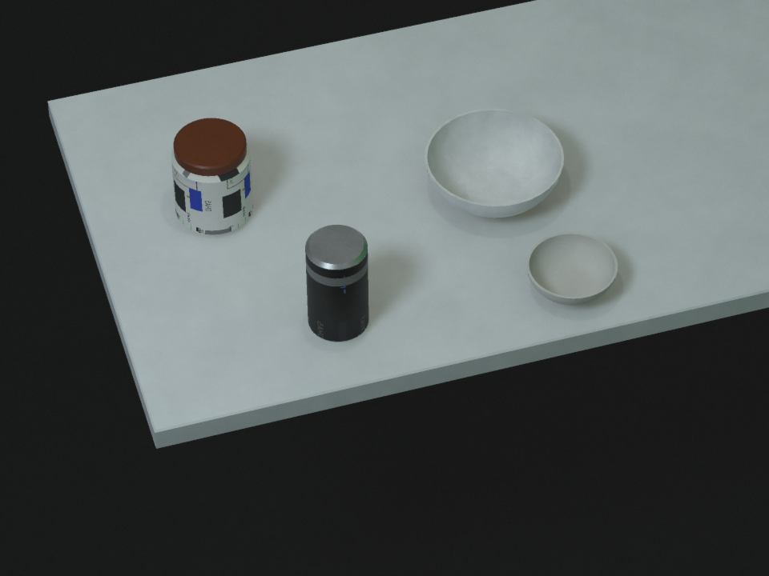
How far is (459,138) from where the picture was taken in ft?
11.106

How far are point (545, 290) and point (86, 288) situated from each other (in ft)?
3.689

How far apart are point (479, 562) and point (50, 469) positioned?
58.7 cm

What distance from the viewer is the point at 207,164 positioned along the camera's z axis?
10.654ft

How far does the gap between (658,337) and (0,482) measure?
921mm

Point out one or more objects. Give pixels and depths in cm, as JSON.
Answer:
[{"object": "can", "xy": [337, 282], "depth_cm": 314.0}, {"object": "bowl", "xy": [571, 268], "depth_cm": 328.0}]

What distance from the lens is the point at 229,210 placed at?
10.810 ft

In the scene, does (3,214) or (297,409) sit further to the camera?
(3,214)

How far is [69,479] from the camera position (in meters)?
3.941

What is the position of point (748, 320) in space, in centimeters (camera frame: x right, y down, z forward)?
(50.4, 4.5, 412.6)

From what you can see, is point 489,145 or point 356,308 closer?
point 356,308

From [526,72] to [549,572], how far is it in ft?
2.308

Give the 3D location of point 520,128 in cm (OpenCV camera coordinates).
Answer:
(15.4, -18.1, 338.5)

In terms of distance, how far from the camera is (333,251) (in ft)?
10.293

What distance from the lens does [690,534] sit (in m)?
3.872

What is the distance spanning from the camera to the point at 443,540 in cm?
386.8

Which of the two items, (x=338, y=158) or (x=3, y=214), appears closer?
(x=338, y=158)

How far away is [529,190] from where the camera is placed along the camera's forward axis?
3361 mm
